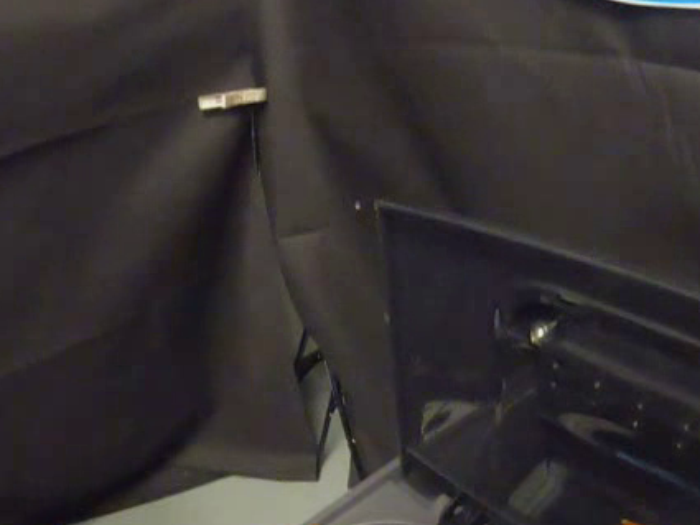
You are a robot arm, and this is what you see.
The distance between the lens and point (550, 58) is 0.48 m.
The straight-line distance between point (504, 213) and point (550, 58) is 0.22 m.
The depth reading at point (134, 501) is 1.16 m.
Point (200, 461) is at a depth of 1.18 m.
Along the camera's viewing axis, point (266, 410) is 1.13 m out.
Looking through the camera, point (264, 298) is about 1.03 m away.
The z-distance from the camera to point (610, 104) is 0.45 m.
